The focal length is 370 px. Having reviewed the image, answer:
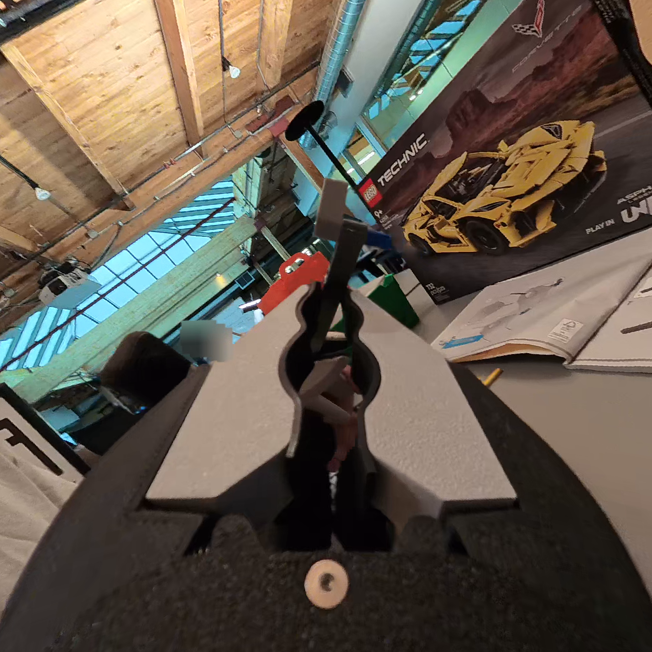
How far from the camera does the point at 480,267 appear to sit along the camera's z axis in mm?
565

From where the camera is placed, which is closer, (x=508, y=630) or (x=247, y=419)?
(x=508, y=630)

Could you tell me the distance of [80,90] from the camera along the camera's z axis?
3.35m

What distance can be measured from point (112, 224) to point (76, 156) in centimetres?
108.7

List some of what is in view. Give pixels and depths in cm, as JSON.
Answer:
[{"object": "open booklet", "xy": [607, 310], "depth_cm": 30.2}]

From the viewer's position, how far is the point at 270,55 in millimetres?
4516

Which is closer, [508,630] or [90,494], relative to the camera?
[508,630]

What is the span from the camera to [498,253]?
530mm

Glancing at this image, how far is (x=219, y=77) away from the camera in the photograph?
14.748 ft

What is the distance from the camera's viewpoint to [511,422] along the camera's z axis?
77mm

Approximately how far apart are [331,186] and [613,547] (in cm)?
10.5

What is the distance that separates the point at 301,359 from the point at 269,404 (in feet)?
0.09

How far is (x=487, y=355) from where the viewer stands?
14.35 inches

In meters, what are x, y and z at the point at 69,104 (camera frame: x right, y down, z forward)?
(-2.295, -1.986, 3.394)

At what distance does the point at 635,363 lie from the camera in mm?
242

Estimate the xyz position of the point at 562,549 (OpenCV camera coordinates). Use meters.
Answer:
(0.037, 0.035, 0.056)

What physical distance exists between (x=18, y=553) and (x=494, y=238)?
1.992 ft

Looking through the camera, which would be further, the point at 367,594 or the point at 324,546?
the point at 324,546
